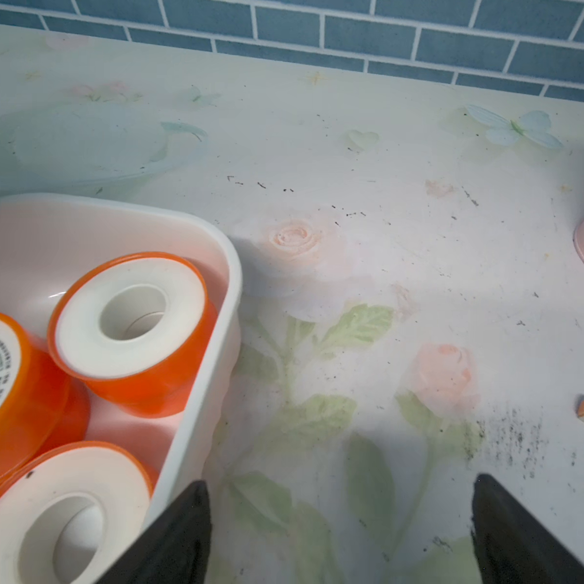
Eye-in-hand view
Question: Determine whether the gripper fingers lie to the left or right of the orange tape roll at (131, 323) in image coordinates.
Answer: right

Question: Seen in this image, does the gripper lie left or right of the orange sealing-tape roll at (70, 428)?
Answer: right

